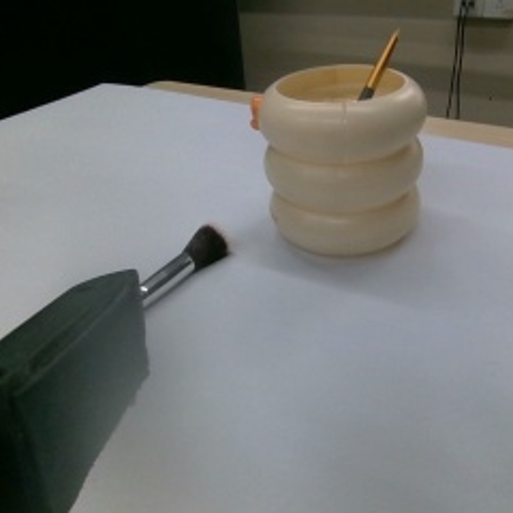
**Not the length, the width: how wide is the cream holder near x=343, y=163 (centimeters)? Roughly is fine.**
10 cm

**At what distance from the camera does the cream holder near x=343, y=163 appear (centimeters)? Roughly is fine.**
26 cm

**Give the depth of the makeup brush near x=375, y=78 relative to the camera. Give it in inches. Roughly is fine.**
12 in

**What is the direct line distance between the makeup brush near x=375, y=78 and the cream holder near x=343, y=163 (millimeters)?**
72 mm

